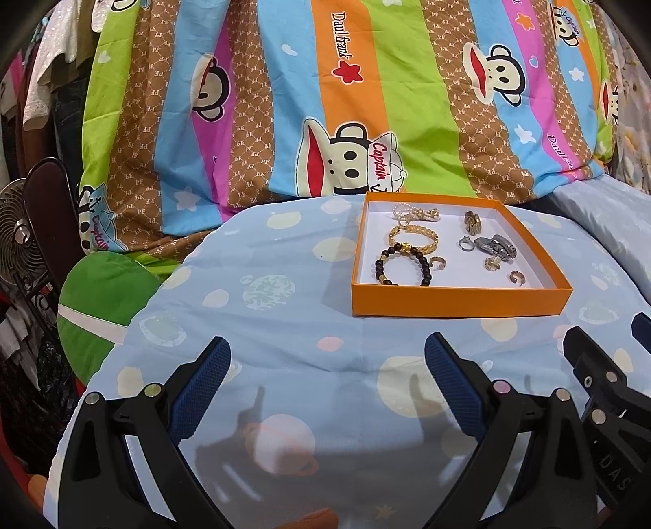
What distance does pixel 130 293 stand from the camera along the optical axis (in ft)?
1.156

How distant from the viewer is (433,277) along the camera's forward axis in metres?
0.226

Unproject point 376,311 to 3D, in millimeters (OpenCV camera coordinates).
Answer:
(40, 36, 191)

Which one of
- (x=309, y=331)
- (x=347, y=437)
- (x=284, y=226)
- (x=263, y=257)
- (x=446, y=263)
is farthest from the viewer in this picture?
(x=284, y=226)

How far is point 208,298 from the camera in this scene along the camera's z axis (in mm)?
237

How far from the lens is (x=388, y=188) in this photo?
0.439 metres

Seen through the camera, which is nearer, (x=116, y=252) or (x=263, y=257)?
(x=263, y=257)

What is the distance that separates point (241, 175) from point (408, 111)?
0.382 metres

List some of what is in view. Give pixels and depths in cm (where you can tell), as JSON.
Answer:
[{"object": "pearl strand", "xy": [411, 211]}, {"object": "silver watch", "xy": [494, 246], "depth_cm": 24.2}, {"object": "green cushion", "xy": [101, 301]}, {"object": "small fan", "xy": [20, 236]}, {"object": "striped cartoon-monkey blanket", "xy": [325, 101], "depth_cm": 42.5}, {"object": "gold chain bracelet", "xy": [414, 240]}]

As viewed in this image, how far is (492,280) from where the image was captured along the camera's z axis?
211mm

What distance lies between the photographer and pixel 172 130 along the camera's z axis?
0.385 metres

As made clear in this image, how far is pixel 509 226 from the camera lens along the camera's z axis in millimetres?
271

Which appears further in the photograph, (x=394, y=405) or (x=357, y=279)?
(x=357, y=279)

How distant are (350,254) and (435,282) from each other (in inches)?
3.83

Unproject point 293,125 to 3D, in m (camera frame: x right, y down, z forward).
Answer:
(-0.066, -0.284, 0.454)

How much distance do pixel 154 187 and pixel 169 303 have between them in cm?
35.2

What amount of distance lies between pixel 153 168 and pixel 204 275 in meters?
0.331

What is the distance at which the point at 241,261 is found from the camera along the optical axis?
28.6 centimetres
